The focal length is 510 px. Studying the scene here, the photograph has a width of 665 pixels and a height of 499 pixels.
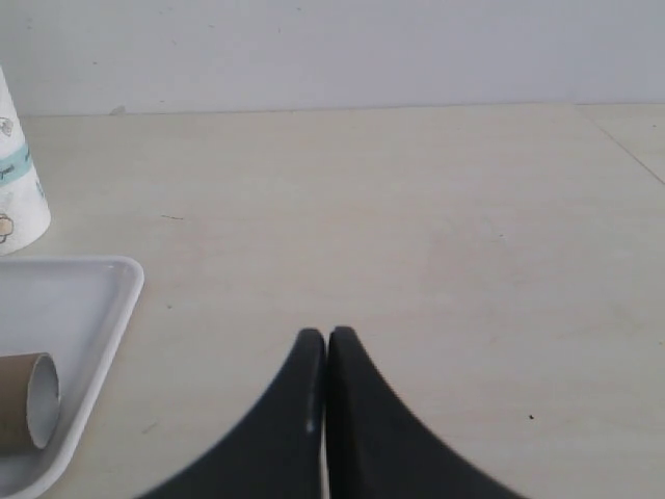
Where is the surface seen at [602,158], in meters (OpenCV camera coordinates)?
(0.276, -0.071, 0.526)

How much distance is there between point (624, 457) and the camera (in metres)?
0.27

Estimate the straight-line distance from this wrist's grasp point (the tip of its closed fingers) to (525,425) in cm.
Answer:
20.7

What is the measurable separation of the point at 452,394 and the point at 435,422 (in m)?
0.02

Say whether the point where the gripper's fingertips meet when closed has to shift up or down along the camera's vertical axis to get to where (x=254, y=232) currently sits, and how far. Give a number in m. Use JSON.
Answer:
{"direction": "up", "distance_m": 0.028}

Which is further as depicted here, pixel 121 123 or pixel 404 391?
pixel 121 123

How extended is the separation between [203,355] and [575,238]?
302 millimetres

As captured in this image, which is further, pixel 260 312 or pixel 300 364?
pixel 260 312

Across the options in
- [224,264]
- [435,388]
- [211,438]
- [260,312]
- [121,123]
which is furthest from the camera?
[121,123]

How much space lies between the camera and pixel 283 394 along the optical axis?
86mm

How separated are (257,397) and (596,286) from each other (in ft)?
0.82

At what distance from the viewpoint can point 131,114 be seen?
0.64 meters

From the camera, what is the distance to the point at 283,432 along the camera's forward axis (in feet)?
0.24

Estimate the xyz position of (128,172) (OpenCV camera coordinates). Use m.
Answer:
(-0.205, -0.057, 0.521)

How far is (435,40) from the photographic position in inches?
23.21

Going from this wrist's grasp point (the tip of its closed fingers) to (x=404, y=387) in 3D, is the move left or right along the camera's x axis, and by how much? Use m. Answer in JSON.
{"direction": "right", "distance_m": 0.044}

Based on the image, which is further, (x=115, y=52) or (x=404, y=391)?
(x=115, y=52)

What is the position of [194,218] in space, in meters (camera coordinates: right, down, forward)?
(-0.119, -0.008, 0.449)

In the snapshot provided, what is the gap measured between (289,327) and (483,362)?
0.12 m

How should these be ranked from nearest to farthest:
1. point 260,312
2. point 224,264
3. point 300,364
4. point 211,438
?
point 300,364, point 211,438, point 260,312, point 224,264

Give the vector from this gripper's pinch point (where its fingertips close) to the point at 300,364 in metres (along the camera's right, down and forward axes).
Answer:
(-0.005, -0.006, -0.023)

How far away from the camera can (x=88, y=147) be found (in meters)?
0.57

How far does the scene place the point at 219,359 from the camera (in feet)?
1.06

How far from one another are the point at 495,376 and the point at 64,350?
10.57 inches

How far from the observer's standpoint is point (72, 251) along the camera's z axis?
415 mm

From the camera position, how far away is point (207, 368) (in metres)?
0.32

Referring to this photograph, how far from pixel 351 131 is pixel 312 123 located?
0.05m
